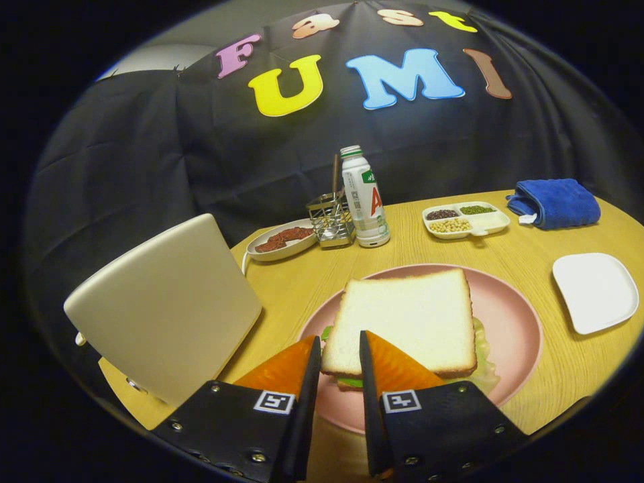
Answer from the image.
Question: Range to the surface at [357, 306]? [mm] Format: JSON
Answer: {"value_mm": 172}

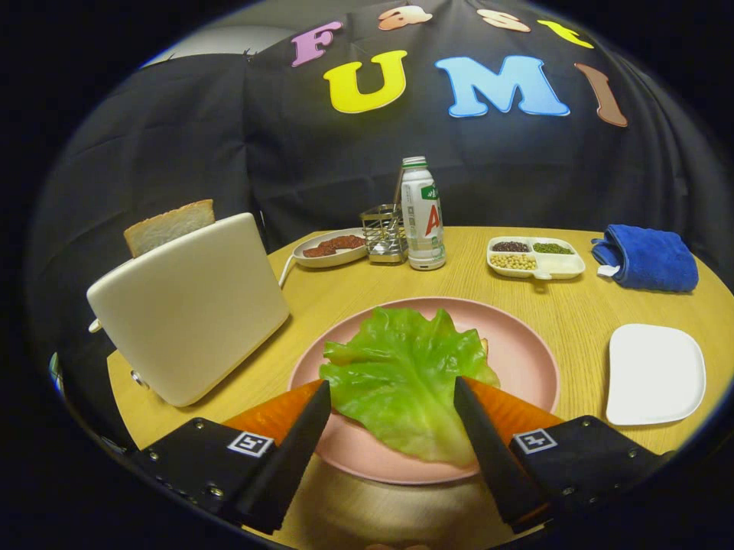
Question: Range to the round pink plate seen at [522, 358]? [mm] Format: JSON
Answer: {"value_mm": 167}

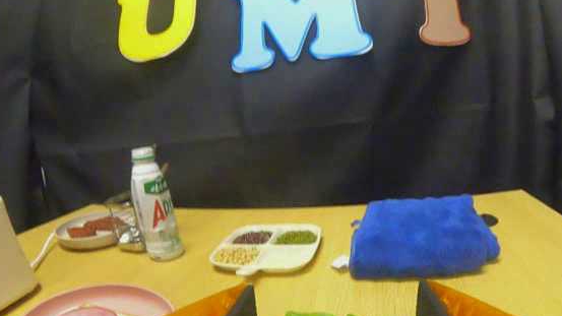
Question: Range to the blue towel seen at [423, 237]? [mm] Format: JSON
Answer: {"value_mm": 377}

